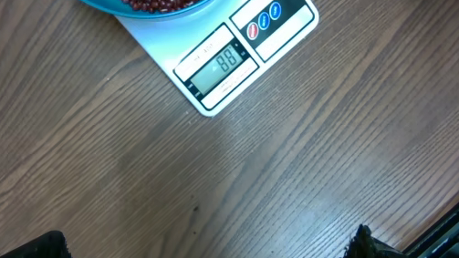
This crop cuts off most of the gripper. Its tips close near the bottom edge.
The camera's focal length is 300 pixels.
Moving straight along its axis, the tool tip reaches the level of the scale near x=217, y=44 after 226mm.
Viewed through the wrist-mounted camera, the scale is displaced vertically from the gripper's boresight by 33mm up.
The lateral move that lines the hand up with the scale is 4mm right.
